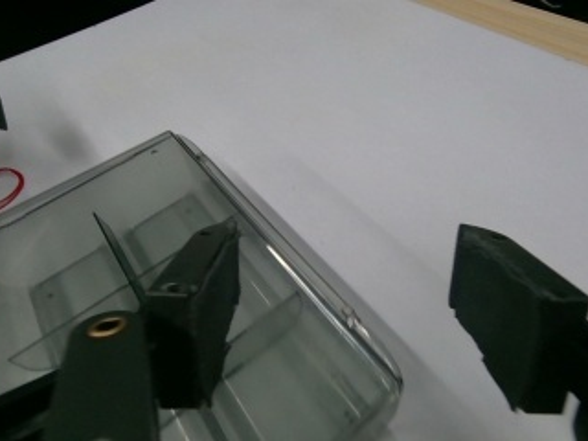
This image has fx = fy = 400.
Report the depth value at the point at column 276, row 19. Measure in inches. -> 15.7
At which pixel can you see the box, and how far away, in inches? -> column 100, row 271, 9.3 inches
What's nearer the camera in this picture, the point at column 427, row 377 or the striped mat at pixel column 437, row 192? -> not in the image
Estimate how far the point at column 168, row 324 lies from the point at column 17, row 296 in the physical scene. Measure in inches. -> 8.7
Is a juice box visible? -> no
